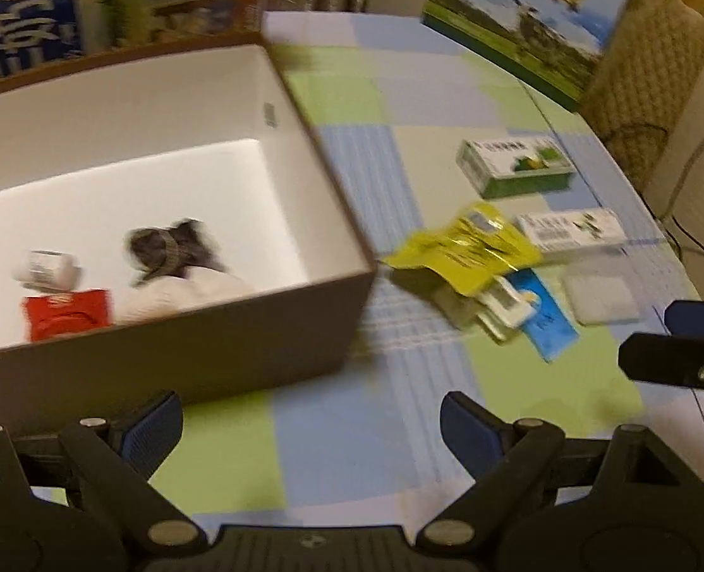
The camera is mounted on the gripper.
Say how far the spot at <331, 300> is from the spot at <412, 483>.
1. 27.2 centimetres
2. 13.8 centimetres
2
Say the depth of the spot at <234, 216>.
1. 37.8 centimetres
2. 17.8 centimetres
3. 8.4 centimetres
1
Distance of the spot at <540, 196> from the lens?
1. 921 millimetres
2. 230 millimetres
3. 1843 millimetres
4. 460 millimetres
4
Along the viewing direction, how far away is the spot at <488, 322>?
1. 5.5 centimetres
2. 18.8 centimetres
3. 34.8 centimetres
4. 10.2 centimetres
3
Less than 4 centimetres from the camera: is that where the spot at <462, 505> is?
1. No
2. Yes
1
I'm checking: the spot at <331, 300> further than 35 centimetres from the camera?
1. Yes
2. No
2
